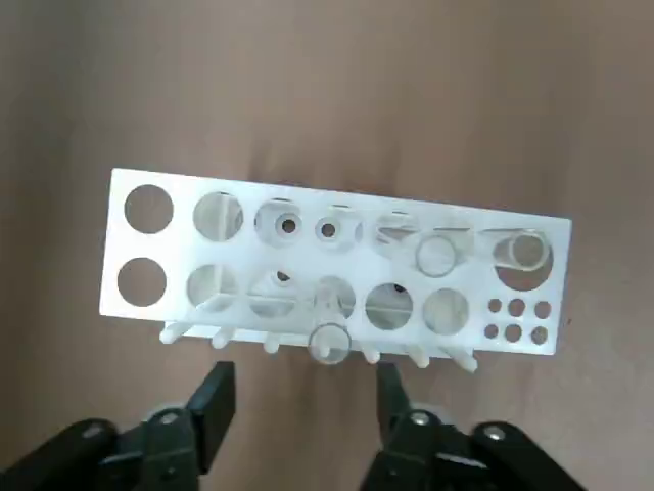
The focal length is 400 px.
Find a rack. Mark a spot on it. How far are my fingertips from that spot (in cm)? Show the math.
Where the fingertips would meet: at (307, 380), depth ~ 15.6 cm
Rack: at (333, 271), depth ~ 18.9 cm
Ahead = object depth - fingertip depth = 18.9 - 15.6 = 3.3 cm
Right of the fingertips ~ 1.0 cm
Down from the fingertips ~ -4.1 cm
Total distance = sqrt(ahead**2 + right**2 + down**2) = sqrt(3.3**2 + 1.0**2 + (-4.1)**2) = 5.4 cm
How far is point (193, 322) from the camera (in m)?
0.188
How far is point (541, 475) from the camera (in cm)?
8.3
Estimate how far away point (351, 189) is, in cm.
27.8
